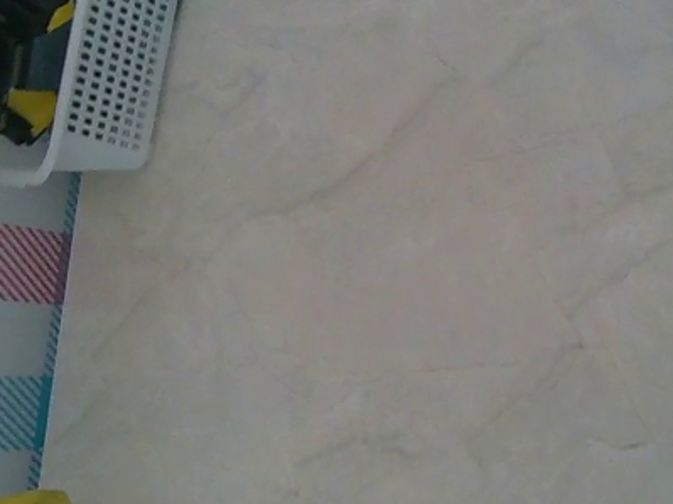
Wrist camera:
Which is farther away in this picture, pixel (x=76, y=353) or pixel (x=68, y=16)?
Answer: pixel (x=76, y=353)
Is it the case that pixel (x=86, y=361) lies farther from the camera than the basket at (x=118, y=17)? Yes or no?
Answer: Yes
How far do you reckon pixel (x=76, y=353) is from the basket at (x=118, y=17)? (Unit: inches) A rough figure will do.
Answer: 14
Q: distance between pixel (x=218, y=324) and pixel (x=274, y=32)? (Unit: inches) A rough figure will do.
Answer: 10
camera to pixel (x=73, y=162) distance pls
(Unit: inches) A rough figure will do.
Answer: 24
At what distance from the camera does pixel (x=274, y=32) appear? (Unit: inches) A rough figure will do.
Answer: 22
What distance separates pixel (x=257, y=204) from the camera? (Unit: inches) A rough figure will do.
Answer: 21
